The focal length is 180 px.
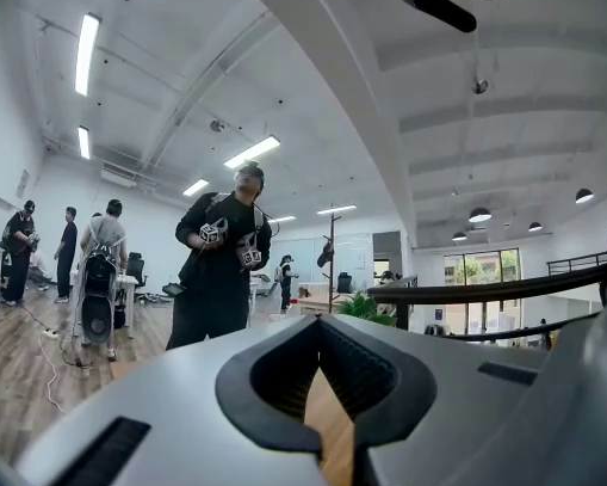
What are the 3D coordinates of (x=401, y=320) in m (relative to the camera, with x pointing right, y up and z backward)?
(0.432, -0.356, -0.714)

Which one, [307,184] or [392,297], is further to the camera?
[307,184]

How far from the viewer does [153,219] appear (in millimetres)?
4353

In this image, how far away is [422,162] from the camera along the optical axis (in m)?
3.418

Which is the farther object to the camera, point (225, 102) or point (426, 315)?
point (426, 315)

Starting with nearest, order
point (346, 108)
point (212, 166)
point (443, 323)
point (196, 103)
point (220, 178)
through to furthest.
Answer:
point (346, 108)
point (196, 103)
point (212, 166)
point (220, 178)
point (443, 323)

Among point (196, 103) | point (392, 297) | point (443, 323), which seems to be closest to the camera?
point (392, 297)

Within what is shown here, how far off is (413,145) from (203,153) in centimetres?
448.1

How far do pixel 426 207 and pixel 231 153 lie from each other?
6140mm

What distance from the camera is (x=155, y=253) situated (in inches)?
171.83

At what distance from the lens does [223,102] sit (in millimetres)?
2182

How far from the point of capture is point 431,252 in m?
6.347

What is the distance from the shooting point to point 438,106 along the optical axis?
1949 mm

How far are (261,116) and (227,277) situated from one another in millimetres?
2759

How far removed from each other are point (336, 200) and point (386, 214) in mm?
1735

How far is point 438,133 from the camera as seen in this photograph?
245.9cm

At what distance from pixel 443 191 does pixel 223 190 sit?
6844mm

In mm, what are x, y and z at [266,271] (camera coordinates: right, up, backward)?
(-1378, -1071, -6655)

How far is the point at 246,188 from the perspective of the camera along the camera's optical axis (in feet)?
3.658

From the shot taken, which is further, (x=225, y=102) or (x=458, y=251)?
(x=458, y=251)

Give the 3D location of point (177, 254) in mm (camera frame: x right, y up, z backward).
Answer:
(-3751, -396, -4821)

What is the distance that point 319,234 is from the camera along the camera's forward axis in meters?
5.983

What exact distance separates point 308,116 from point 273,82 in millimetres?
804
